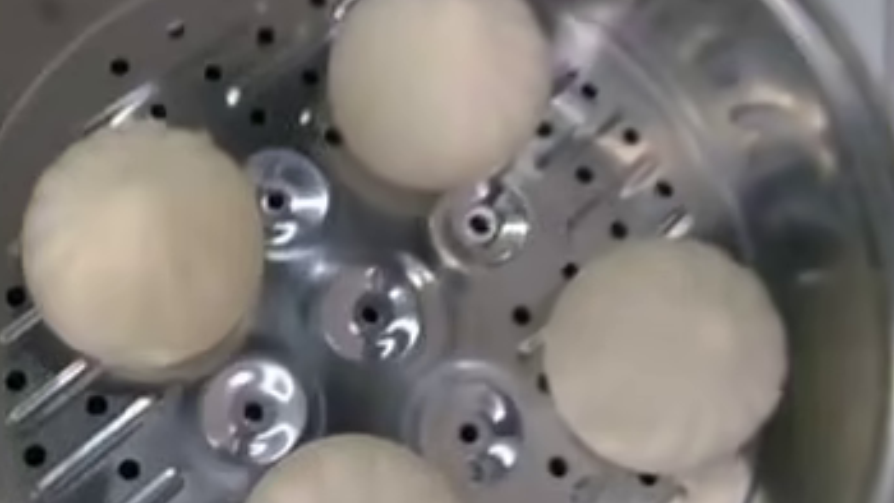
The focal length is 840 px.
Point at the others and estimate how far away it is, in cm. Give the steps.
Location: (141, 243)
Opposite edges: (112, 367), (173, 127)
Apparent size = √((173 - 112)² + (367 - 127)²) = 248 px
True size ≈ 7.6 cm
Distance from the camera = focal length · true size / apparent size = 840 · 7.6 / 248 = 25.7 cm
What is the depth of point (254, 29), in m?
0.303
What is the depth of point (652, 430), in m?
0.257
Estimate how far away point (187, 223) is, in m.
0.249
